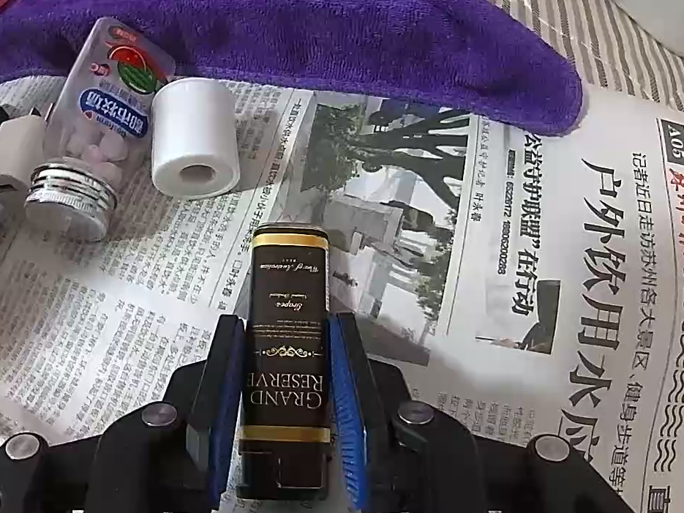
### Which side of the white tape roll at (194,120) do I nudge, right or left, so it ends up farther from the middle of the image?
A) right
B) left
A

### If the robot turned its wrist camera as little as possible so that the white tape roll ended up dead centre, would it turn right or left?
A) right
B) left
B

